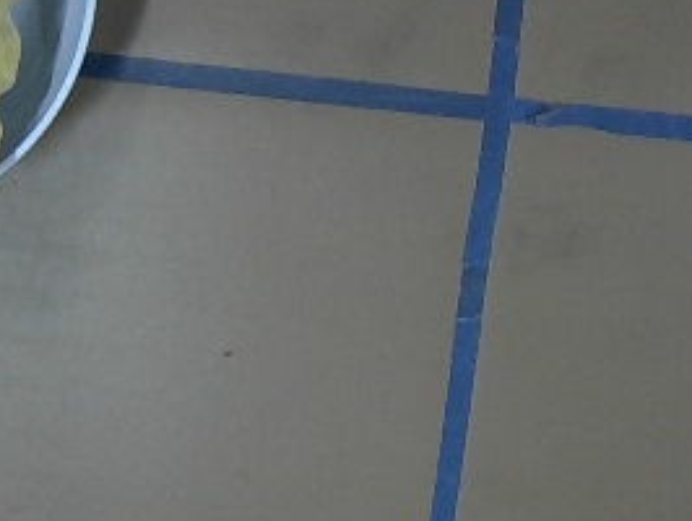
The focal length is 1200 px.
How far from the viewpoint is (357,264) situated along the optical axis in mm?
471

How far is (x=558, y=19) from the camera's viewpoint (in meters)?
0.44

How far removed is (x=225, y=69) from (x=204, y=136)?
0.090 ft

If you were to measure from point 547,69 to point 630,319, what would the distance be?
105mm

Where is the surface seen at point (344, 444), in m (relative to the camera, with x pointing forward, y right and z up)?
(0.495, 0.000, -0.075)

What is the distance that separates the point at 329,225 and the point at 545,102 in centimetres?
9.5

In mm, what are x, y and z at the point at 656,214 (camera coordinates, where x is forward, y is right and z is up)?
(457, 120, 17)

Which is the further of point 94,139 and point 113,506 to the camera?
point 113,506

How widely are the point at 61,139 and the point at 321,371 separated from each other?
5.34 inches

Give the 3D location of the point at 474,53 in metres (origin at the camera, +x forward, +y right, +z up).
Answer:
(0.443, 0.048, 0.077)

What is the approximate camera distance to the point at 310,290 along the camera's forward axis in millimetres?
475

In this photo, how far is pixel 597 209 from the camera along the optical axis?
0.46 meters

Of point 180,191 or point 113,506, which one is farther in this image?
point 113,506

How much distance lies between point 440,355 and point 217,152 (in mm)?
119

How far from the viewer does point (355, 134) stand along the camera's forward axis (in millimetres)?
455

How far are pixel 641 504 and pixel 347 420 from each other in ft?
0.41

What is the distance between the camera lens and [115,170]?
18.33 inches

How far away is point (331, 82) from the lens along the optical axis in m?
0.45

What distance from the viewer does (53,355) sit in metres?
0.49

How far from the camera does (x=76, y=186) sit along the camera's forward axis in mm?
468
